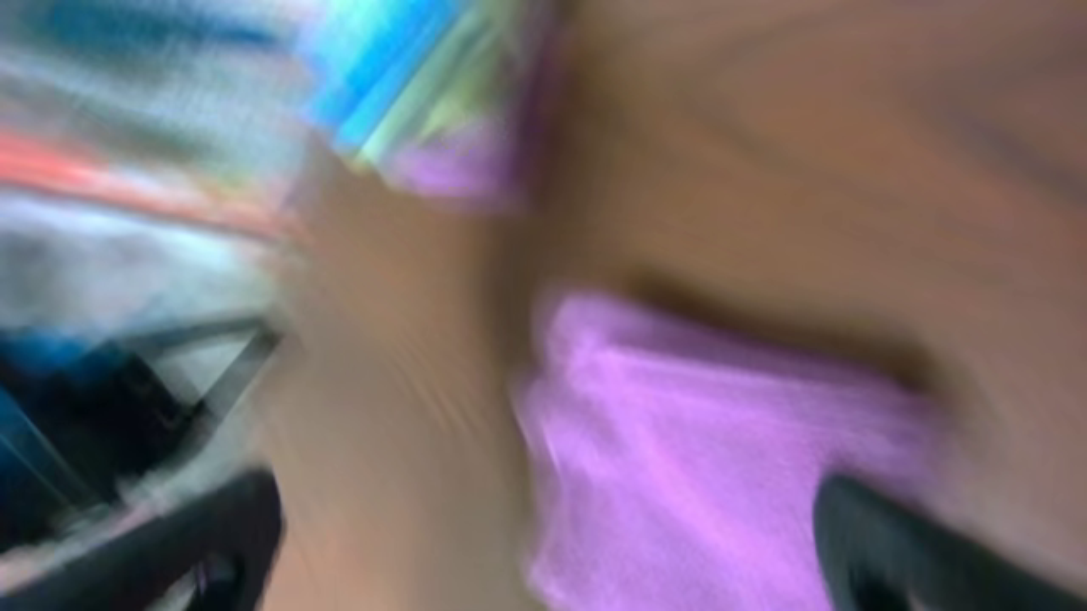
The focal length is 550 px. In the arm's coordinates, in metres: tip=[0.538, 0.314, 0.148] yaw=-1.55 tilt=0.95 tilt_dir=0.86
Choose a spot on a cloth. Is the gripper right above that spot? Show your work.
Cloth: at (692, 425)
Spot straight below the gripper: (831, 446)
Error right in the picture: about -0.046 m
Error up in the picture: about 0.005 m
Picture right, in the arm's axes = (cos(yaw), sin(yaw)) = (cos(-1.55), sin(-1.55)) = (0.021, -1.000)
Picture up, in the arm's axes = (-sin(yaw), cos(yaw)) = (1.000, 0.021)
Move = error right * picture right + error up * picture up = -0.046 * (0.021, -1.000) + 0.005 * (1.000, 0.021) = (0.004, 0.046) m
Target = tip + move = (0.538, 0.314) + (0.004, 0.046) = (0.542, 0.360) m
Length of the move = sqrt(0.004^2 + 0.046^2) = 0.046 m
Lined up (within 0.02 m)? 0.046 >= 0.02, so no
